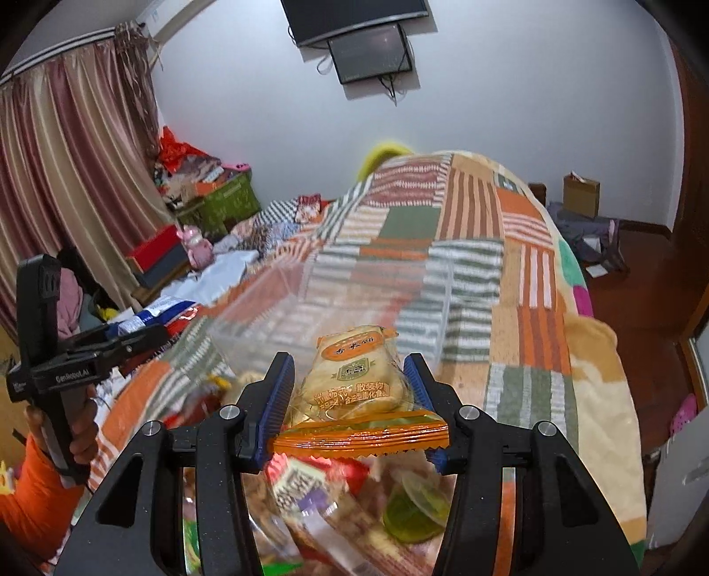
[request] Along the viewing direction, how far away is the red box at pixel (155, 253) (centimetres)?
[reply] 102.9
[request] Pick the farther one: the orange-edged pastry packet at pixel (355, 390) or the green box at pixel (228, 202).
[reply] green box
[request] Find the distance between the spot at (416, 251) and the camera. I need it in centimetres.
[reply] 44.4
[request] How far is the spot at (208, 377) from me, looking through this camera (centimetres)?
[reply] 33.5
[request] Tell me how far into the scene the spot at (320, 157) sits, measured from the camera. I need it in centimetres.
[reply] 157.8
